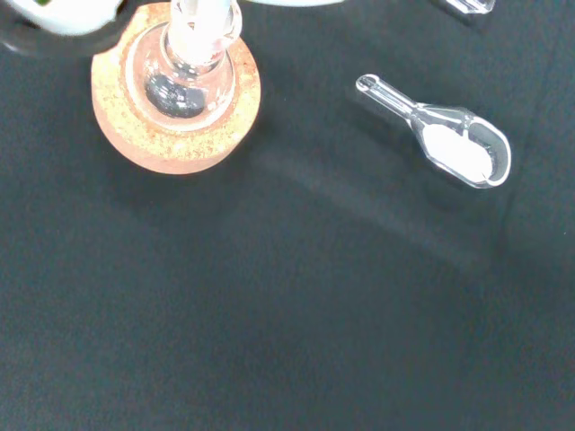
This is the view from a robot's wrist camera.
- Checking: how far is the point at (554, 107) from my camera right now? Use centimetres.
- 37.4 centimetres
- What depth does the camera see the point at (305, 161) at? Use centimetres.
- 30.6 centimetres
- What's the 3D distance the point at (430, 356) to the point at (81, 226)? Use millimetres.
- 199 millimetres
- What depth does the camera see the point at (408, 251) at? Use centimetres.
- 31.7 centimetres
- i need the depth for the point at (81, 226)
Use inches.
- 10.3 inches
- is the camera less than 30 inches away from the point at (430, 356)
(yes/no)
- Yes
